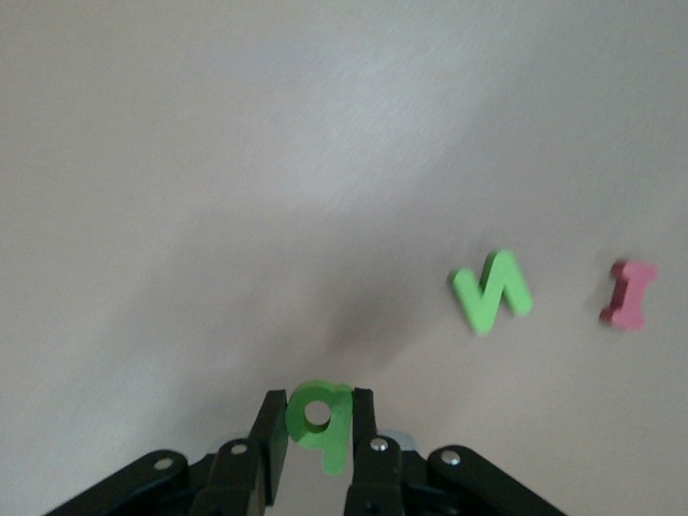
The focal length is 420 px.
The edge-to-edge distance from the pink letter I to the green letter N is 3.6 centimeters.
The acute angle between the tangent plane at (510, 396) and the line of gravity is 90 deg.
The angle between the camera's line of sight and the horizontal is 84 deg.
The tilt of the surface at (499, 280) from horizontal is 6 deg.
